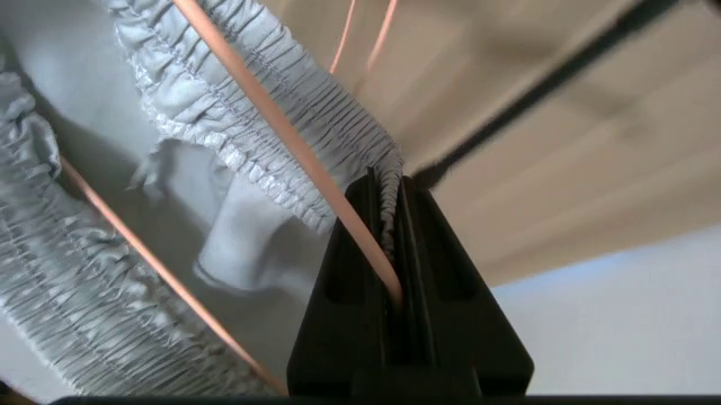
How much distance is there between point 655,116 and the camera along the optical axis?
0.686 meters

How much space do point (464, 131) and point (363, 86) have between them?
0.792ft

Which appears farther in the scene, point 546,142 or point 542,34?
point 546,142

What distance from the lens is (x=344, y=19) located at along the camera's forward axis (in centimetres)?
57.7

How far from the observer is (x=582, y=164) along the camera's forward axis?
31.55 inches

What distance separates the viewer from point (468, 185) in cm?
96.0

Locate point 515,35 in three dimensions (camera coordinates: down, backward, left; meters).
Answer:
(-0.269, -0.573, -0.244)

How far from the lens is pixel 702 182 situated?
0.753 meters

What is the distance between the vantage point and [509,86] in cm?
66.5

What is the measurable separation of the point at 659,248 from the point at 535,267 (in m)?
0.354

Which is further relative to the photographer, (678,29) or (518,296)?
(518,296)

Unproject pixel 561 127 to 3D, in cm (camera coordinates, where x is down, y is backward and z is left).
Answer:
(-16.0, -74.7, -41.1)

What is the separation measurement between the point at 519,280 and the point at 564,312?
0.174m

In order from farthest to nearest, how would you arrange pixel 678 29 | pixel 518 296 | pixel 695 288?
pixel 518 296 → pixel 695 288 → pixel 678 29

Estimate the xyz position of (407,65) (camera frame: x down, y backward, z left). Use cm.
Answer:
(-24.9, -65.0, -8.3)

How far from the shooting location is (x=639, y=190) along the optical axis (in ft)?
2.670

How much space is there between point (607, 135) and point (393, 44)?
48.0 centimetres

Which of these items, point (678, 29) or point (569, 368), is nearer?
point (678, 29)

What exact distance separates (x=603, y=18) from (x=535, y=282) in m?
0.761

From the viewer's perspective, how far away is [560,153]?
802 mm

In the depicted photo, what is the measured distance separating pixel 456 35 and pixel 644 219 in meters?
0.643

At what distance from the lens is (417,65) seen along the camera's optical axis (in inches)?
25.48

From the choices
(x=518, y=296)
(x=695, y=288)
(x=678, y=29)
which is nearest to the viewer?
(x=678, y=29)
